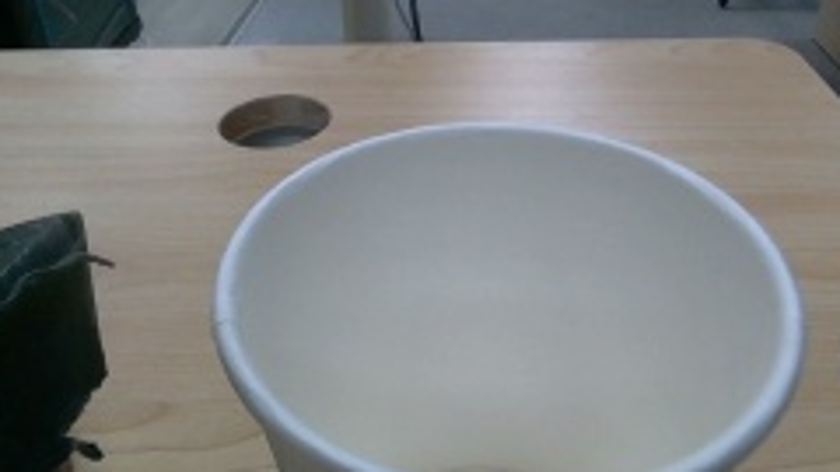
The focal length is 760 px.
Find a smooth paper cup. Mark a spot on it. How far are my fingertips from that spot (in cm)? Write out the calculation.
Where the fingertips would meet: pixel (467, 239), depth ≈ 11.2 cm
Smooth paper cup: pixel (509, 354), depth ≈ 15.6 cm
Ahead = object depth − fingertip depth = 15.6 − 11.2 = 4.4 cm
Right of the fingertips ≈ 1.2 cm
Down from the fingertips ≈ 2.6 cm
Straight-line distance = √(ahead² + right² + down²) = √(4.4² + 1.2² + 2.6²) = 5.2 cm
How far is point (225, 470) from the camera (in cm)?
18.8
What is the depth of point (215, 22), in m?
2.21
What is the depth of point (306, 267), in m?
0.13
